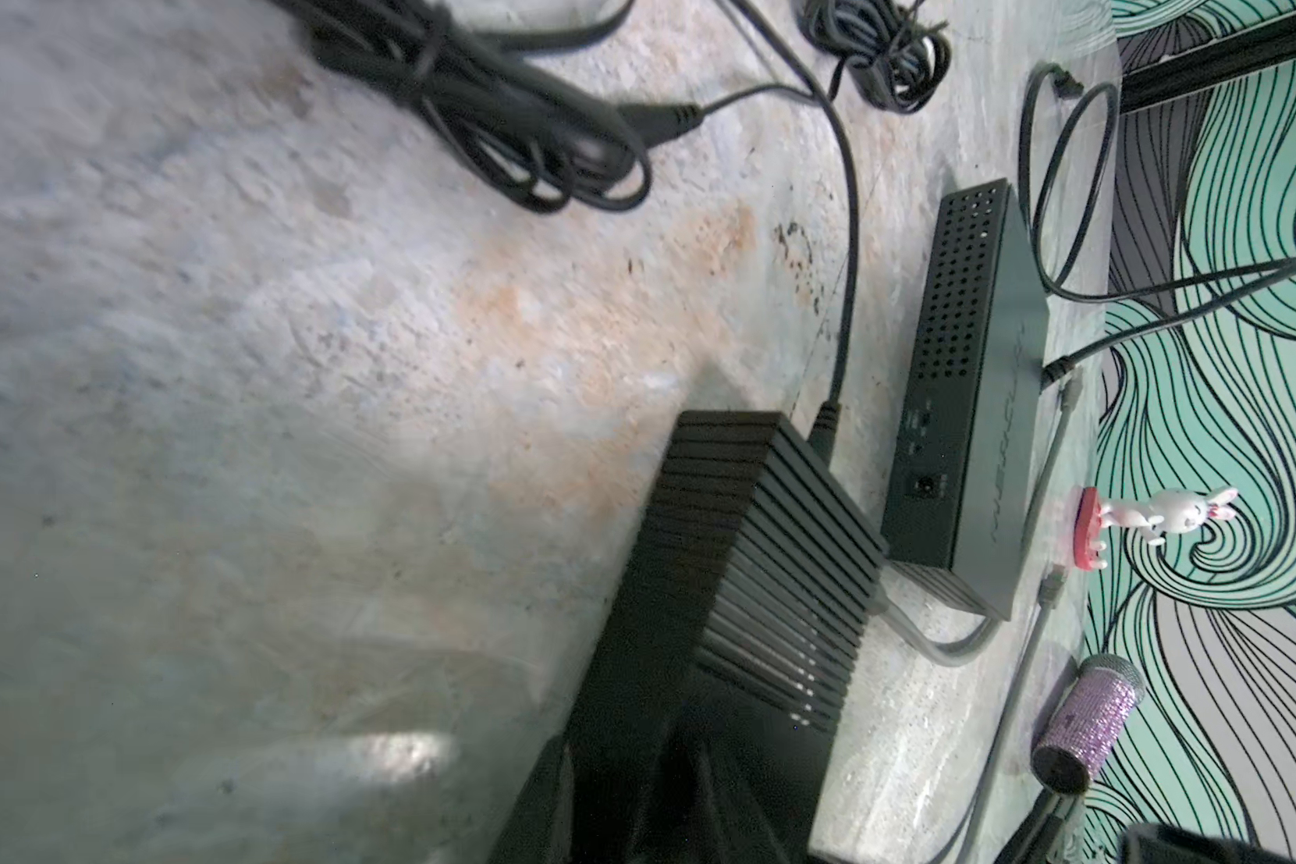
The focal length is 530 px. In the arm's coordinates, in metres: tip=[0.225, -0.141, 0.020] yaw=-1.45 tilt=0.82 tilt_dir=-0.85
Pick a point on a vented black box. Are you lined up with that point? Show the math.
Vented black box: at (729, 640)
Spot straight below the gripper: (622, 767)
Error right in the picture ≈ 0.018 m
Error up in the picture ≈ 0.020 m
Picture right, in the arm's axes = (cos(yaw), sin(yaw)) = (cos(-1.45), sin(-1.45)) = (0.121, -0.993)
Picture up, in the arm's axes = (-sin(yaw), cos(yaw)) = (0.993, 0.121)
Move = error right × picture right + error up × picture up = 0.018 × (0.121, -0.993) + 0.020 × (0.993, 0.121) = (0.022, -0.015) m
Target = tip + move = (0.225, -0.141) + (0.022, -0.015) = (0.247, -0.156) m
Length of the move = √(0.022² + (-0.015)²) = 0.027 m
Lined up (within 0.02 m)? 0.027 ≥ 0.02, so no
